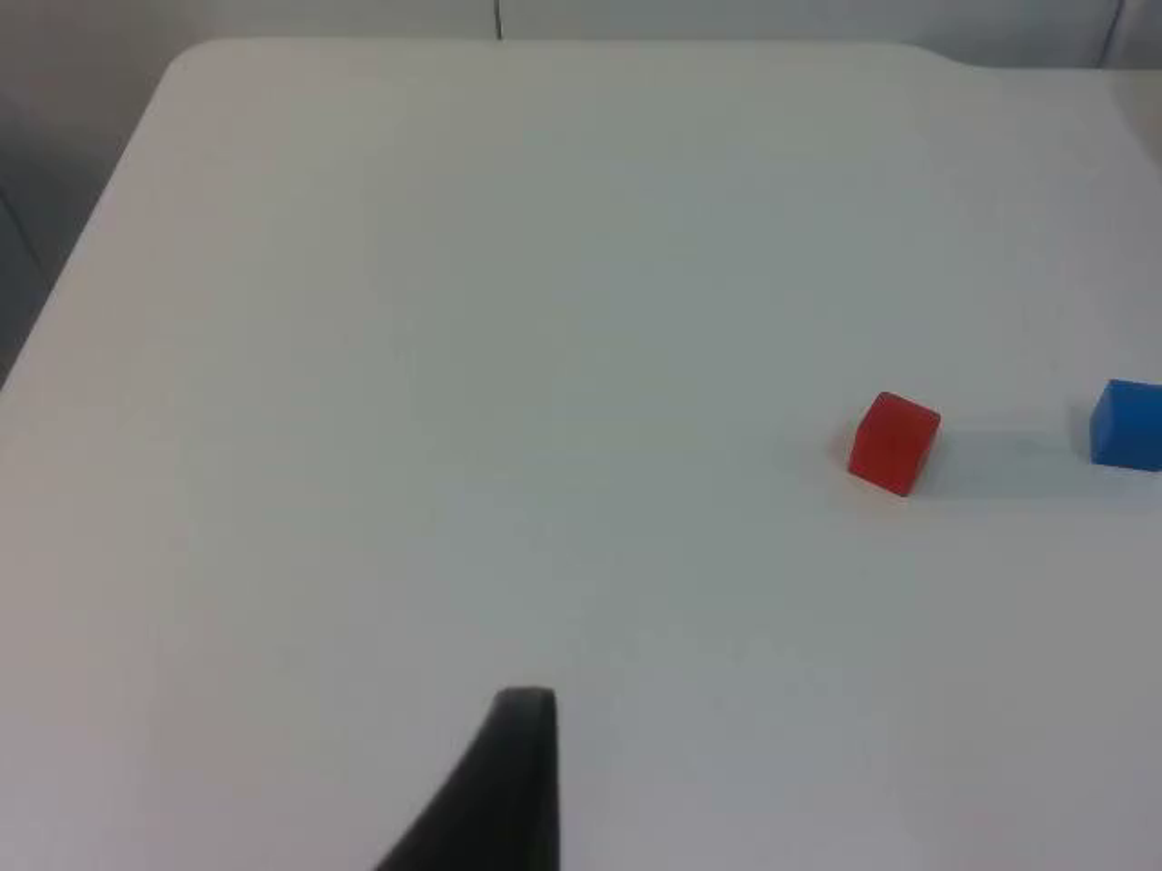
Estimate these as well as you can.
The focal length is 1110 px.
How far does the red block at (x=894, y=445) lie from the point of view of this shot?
Approx. 48.4 cm.
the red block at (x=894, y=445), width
Approx. 3.2 cm.
